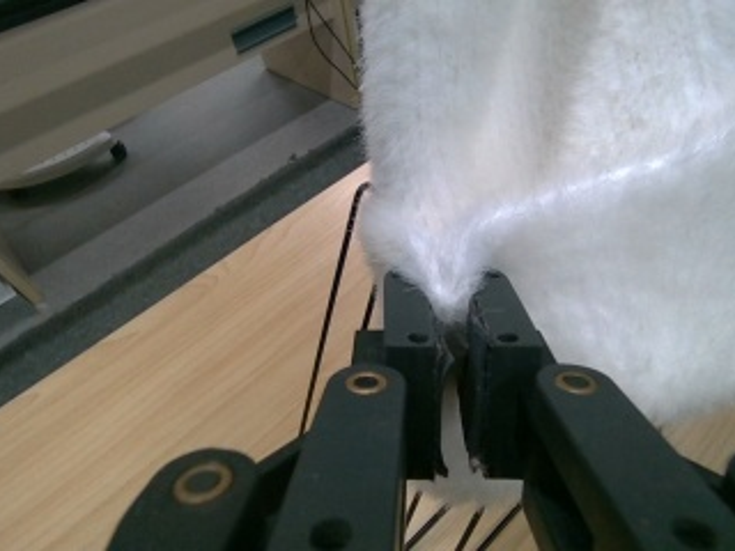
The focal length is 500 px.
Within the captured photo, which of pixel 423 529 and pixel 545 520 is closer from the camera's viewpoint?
pixel 545 520

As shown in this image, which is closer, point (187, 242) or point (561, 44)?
point (561, 44)

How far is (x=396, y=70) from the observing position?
3.63 inches

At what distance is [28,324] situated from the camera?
4.248 ft

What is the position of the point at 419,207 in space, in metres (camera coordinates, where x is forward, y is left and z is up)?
(0.100, -0.010, 0.014)

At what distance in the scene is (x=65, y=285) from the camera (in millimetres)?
1379

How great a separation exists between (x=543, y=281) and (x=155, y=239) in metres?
1.490

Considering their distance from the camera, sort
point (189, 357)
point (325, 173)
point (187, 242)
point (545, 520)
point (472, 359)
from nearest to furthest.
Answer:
point (545, 520) → point (472, 359) → point (189, 357) → point (187, 242) → point (325, 173)

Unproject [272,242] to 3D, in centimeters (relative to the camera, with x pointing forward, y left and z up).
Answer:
(49.3, 9.3, 3.3)

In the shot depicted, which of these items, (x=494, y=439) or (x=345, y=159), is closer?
(x=494, y=439)

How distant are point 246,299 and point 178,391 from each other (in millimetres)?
96

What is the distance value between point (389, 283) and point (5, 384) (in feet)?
4.716

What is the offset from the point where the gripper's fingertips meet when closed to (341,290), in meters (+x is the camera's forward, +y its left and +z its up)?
(0.325, 0.038, -0.005)

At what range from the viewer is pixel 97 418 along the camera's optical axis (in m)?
0.389

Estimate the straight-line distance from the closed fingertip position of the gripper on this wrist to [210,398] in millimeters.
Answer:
316

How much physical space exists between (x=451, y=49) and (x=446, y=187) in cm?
2.6

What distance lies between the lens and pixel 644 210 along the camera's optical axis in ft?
0.342

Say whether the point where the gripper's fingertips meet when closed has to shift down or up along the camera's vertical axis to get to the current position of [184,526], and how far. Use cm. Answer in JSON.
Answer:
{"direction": "down", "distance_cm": 1.7}

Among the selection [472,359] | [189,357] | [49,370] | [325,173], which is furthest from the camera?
[325,173]

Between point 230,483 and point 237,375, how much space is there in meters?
0.356

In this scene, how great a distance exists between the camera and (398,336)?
0.260 ft

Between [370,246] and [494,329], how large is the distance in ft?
0.111

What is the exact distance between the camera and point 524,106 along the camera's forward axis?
3.98 inches

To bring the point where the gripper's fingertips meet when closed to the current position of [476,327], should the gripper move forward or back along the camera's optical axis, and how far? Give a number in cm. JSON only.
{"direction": "back", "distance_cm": 2.9}

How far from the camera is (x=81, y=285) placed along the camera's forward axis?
1370 mm

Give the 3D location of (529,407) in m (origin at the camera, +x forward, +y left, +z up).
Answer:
(0.069, -0.023, -0.019)

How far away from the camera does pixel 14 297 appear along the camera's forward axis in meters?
1.290
